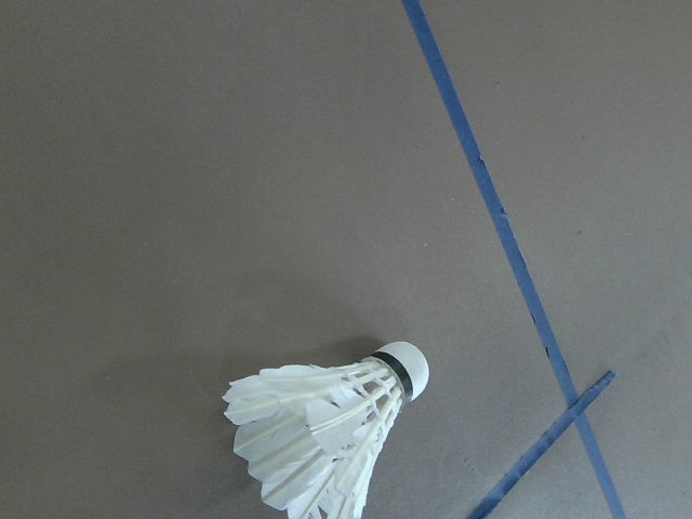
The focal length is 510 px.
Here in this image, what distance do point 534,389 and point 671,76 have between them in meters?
0.245

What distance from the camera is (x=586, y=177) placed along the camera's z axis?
31.8cm

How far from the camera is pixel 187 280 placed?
0.206m

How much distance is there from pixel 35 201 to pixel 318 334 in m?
0.124

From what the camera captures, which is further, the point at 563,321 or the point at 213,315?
the point at 563,321

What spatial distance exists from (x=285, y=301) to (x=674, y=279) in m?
0.300

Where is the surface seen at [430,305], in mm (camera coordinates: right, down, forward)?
(44, 19, 264)

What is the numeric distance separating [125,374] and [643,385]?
0.336 m

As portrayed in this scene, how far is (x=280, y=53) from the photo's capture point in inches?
8.70

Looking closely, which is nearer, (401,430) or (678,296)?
(401,430)

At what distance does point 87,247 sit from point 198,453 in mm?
94

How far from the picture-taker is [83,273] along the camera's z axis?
0.189 m

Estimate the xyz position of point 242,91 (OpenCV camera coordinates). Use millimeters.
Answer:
(-43, -75, 214)

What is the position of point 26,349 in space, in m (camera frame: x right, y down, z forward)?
(-0.114, 0.029, 0.181)

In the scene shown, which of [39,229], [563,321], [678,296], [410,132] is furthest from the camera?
[678,296]

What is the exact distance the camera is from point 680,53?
0.362 meters

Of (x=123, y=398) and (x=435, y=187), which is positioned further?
(x=435, y=187)

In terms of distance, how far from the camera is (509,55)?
28.4cm

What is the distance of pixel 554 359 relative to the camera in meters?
0.310

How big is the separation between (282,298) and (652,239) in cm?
27.6

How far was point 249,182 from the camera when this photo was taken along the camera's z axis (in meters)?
0.217

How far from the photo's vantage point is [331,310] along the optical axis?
237mm

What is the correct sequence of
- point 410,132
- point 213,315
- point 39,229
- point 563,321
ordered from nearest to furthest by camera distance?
point 39,229, point 213,315, point 410,132, point 563,321
